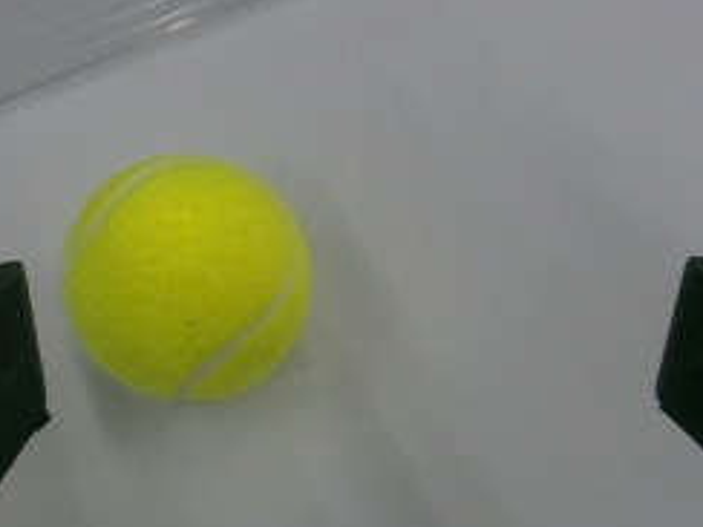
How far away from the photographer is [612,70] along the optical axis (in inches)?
10.51

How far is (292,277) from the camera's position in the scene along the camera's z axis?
0.161 m

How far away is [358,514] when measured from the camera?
0.179 metres

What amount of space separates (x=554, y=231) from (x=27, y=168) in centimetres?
19.4

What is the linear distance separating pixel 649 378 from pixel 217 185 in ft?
0.490

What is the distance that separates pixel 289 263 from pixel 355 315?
0.176ft

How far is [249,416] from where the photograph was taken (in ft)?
0.623

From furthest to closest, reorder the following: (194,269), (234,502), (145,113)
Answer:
(145,113), (234,502), (194,269)

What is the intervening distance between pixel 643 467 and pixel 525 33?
17.9cm

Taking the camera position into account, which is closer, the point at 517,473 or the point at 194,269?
the point at 194,269

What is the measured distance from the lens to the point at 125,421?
186 mm

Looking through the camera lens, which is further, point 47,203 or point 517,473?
point 47,203

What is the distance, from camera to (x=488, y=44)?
26.9 cm

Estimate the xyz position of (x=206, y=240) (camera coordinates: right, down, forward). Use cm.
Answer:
(-3.5, -0.5, 14.8)

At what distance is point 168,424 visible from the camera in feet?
0.612

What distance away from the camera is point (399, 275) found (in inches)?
8.53

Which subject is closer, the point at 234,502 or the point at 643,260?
the point at 234,502

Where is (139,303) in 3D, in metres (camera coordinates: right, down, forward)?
(-0.050, 0.010, 0.144)

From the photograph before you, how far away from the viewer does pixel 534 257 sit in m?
0.224

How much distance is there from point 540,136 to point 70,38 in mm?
194

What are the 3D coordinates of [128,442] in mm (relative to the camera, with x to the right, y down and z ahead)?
(-68, 54, 183)

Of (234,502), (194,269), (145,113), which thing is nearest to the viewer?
(194,269)

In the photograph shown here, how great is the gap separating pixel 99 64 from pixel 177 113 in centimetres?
4.3
